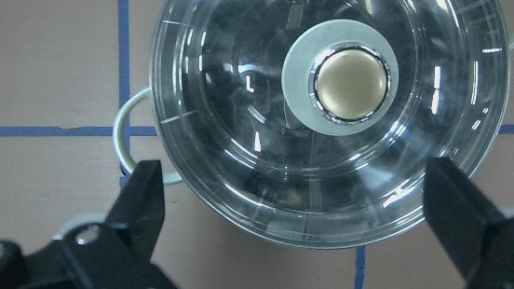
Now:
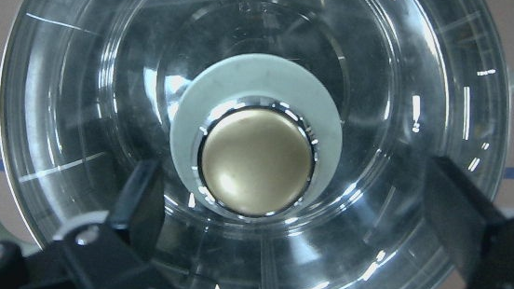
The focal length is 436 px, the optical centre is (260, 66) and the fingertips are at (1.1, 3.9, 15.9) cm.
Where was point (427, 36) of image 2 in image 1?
[449, 15]
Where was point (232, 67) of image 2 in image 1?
[325, 28]
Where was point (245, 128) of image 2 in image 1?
[345, 62]
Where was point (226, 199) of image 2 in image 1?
[334, 111]
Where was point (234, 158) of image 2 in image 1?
[338, 82]
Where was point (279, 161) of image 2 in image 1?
[368, 81]
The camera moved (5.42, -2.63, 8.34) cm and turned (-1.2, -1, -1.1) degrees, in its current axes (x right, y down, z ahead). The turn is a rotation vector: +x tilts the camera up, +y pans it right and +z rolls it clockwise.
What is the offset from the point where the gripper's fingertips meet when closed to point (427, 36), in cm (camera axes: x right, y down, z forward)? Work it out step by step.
In image 1: (449, 15)
Lens distortion: small
Without the rotation = (449, 15) rotated by (1.2, 1, 1.1) degrees = (460, 9)
Parallax in x = 460 − 427 = 33 px
Pixels from centre = 460 − 260 = 200 px
Depth = (focal length × move right − pixels from centre × move ahead) ÷ parallax = (436 × 5.42 − 200 × 8.34) ÷ 33 = (2363.12 − 1668) ÷ 33 = 695.12 ÷ 33 = 21.1 cm
Right of the camera = (x − centre x) × depth ÷ focal length = (427 − 260) × 21.1 ÷ 436 = 8.1 cm
Down from the camera = (y − centre y) × depth ÷ focal length = (36 − 66) × 21.1 ÷ 436 = -1.5 cm
From the fingertips = (right, down, depth) − fingertips = (8.1, -1.5, 21.1) − (1.1, 3.9, 15.9) = (7.0, -5.4, 5.2) cm
Would closing now pinch that exact spot? no
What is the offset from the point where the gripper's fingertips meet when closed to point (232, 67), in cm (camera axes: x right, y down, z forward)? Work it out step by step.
In image 1: (325, 28)
Lens distortion: small
Without the rotation = (325, 28) rotated by (1.2, 1, 1.1) degrees = (334, 20)
Parallax in x = 334 − 232 = 102 px
Pixels from centre = 334 − 260 = 74 px
Depth = (focal length × move right − pixels from centre × move ahead) ÷ parallax = (436 × 5.42 − 74 × 8.34) ÷ 102 = (2363.12 − 617.16) ÷ 102 = 1745.96 ÷ 102 = 17.1 cm
Right of the camera = (x − centre x) × depth ÷ focal length = (232 − 260) × 17.1 ÷ 436 = -1.1 cm
Down from the camera = (y − centre y) × depth ÷ focal length = (67 − 66) × 17.1 ÷ 436 = 0.0 cm
From the fingertips = (right, down, depth) − fingertips = (-1.1, 0.0, 17.1) − (1.1, 3.9, 15.9) = (-2.2, -3.9, 1.2) cm
Would closing now pinch that exact spot? no
